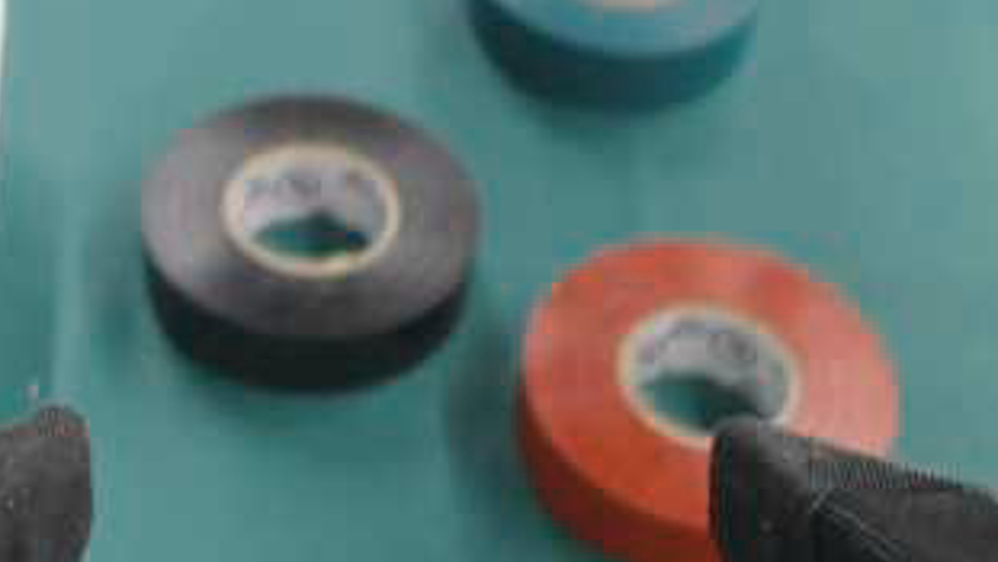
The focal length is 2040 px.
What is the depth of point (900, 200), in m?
0.47
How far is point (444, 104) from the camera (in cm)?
47.9
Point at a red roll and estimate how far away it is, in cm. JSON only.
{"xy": [659, 338], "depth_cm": 41.4}
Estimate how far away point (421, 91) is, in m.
0.48
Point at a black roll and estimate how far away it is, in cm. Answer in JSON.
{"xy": [344, 306], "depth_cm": 40.8}
